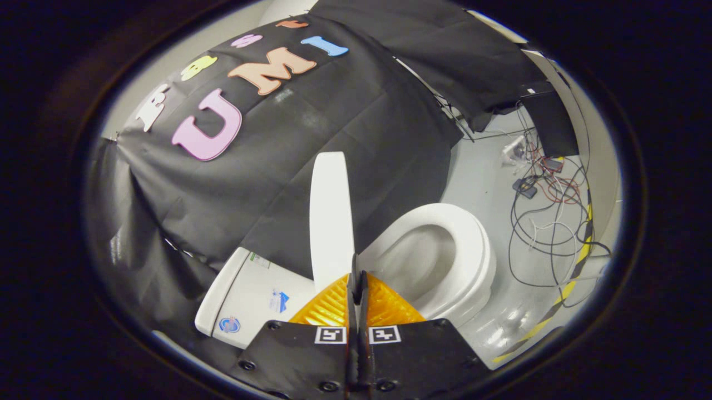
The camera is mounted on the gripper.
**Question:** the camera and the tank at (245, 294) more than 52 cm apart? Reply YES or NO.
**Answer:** NO

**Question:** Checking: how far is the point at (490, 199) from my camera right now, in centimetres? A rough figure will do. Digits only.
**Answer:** 71

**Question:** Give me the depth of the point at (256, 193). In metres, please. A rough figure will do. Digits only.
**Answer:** 0.61

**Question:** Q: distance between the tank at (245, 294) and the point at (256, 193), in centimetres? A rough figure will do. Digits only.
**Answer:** 45

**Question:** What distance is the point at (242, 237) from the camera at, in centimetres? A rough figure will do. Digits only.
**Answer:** 60

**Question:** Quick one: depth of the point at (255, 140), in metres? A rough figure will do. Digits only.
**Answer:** 0.58

